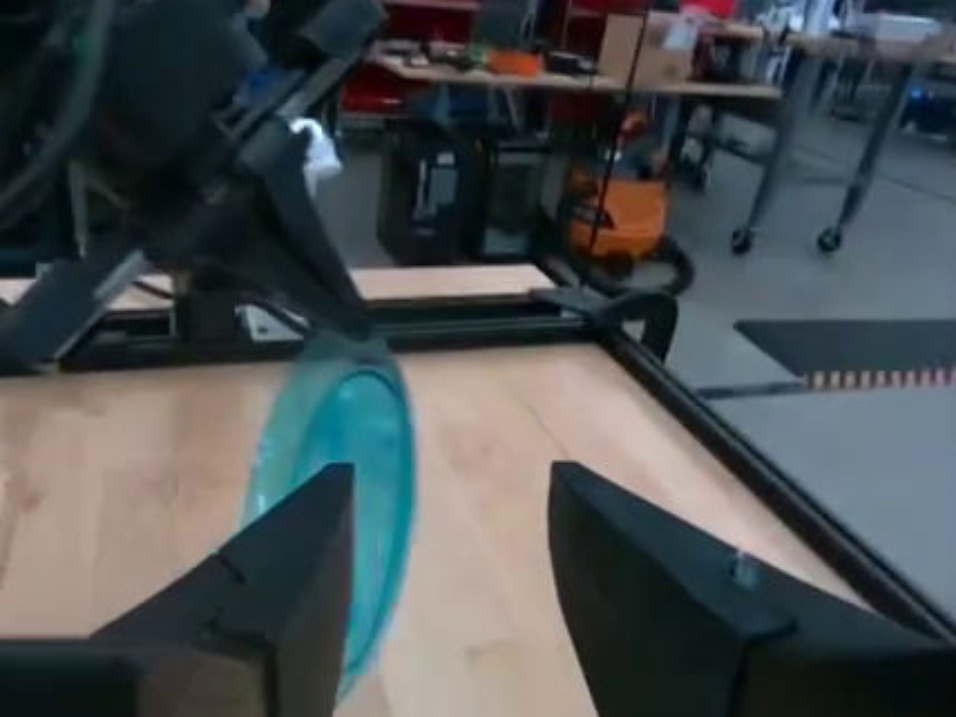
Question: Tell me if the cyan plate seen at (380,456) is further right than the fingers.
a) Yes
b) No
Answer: b

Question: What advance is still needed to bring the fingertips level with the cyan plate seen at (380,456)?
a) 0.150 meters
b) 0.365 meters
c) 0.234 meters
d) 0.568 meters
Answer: a

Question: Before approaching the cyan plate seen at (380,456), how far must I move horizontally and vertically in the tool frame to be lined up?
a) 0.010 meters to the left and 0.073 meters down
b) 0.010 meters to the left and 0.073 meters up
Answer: a

